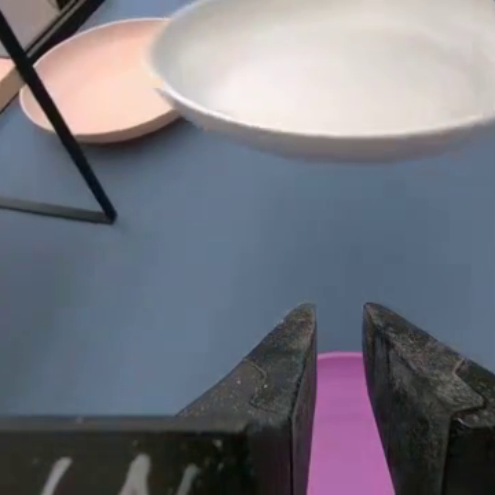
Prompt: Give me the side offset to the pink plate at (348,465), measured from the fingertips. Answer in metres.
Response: 0.018 meters to the right

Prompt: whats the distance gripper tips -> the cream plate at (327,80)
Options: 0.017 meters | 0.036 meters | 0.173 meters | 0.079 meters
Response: 0.173 meters

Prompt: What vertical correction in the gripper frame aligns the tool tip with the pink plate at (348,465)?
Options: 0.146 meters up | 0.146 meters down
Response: 0.146 meters down

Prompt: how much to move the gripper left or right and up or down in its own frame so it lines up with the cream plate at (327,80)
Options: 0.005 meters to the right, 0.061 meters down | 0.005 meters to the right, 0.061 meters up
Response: 0.005 meters to the right, 0.061 meters up

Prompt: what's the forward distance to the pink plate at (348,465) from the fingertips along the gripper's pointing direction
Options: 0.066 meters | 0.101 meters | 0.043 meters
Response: 0.101 meters

